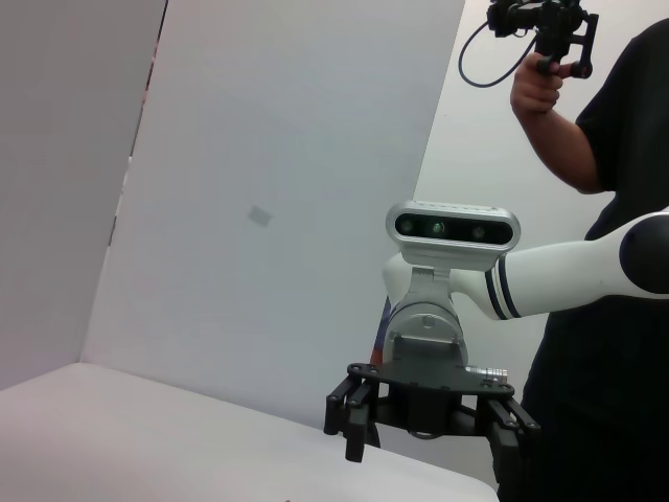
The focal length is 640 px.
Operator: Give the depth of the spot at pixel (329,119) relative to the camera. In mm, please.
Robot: Close to 890 millimeters.
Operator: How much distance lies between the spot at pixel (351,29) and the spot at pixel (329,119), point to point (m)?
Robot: Just about 0.126 meters.
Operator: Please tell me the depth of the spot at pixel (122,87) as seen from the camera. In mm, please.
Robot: Approximately 840 millimeters.
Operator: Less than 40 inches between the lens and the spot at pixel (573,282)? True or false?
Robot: True.
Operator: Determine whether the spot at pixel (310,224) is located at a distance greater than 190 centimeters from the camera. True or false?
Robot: False.
